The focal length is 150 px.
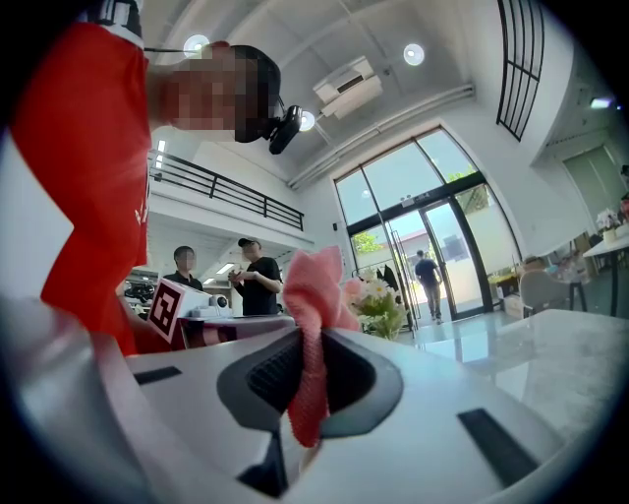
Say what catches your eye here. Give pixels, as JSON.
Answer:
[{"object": "pink cloth", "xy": [313, 325]}]

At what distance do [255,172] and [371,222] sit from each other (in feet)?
10.898

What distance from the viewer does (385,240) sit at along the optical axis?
3.149m

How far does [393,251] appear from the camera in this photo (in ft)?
9.815

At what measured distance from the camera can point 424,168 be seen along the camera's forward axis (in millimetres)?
2774

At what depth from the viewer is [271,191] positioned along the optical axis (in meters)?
3.838

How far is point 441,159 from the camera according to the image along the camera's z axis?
2519 mm

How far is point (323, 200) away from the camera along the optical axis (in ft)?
13.342

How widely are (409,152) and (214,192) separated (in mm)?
4649

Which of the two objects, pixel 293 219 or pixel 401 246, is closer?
pixel 401 246

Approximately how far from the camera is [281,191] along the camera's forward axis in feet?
13.658

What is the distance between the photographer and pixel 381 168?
3.431 m

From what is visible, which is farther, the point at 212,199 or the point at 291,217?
the point at 291,217

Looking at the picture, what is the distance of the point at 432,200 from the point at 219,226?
4.148m

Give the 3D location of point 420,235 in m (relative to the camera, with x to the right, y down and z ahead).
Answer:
(2.160, -0.376, 2.737)

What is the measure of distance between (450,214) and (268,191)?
4344 millimetres

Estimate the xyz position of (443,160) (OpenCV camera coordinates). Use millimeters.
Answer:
(2950, -2158, 2489)

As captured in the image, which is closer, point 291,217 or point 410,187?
point 410,187
